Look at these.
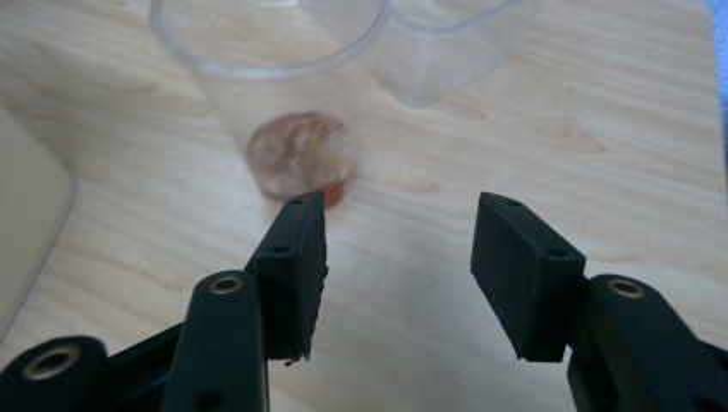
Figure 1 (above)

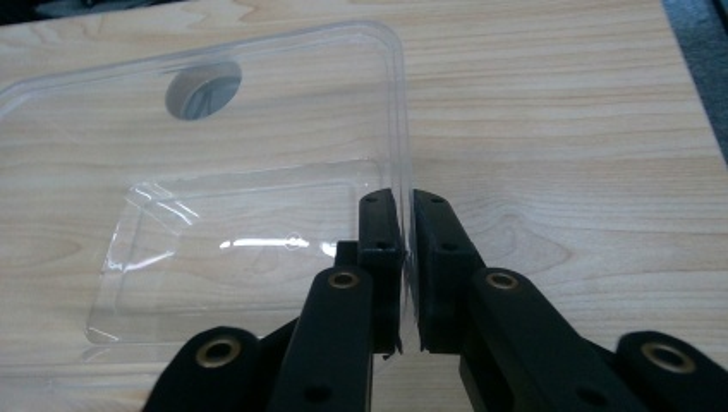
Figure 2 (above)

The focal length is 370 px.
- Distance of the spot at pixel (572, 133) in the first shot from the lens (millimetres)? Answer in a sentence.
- In camera coordinates, the spot at pixel (572, 133) in the first shot has a depth of 210mm.
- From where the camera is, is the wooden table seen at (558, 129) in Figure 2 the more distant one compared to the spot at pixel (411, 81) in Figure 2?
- no
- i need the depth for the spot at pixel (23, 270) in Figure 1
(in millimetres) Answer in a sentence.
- The distance from the camera to the spot at pixel (23, 270) in Figure 1 comes out to 159mm.
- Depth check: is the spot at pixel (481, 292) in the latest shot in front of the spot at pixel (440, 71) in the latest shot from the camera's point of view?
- yes
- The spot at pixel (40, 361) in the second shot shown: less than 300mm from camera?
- yes
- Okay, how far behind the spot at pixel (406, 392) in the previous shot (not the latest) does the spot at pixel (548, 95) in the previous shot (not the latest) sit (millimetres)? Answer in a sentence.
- The spot at pixel (548, 95) in the previous shot (not the latest) sits deeper in the scene than the spot at pixel (406, 392) in the previous shot (not the latest), by 81mm.
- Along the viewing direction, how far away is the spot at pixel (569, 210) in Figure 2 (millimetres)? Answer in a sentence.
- Seen from the camera, the spot at pixel (569, 210) in Figure 2 lies at a depth of 150mm.
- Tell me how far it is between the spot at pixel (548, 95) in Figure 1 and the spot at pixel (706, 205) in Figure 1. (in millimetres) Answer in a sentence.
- The estimated distance from the spot at pixel (706, 205) in Figure 1 to the spot at pixel (548, 95) in Figure 1 is 98mm.
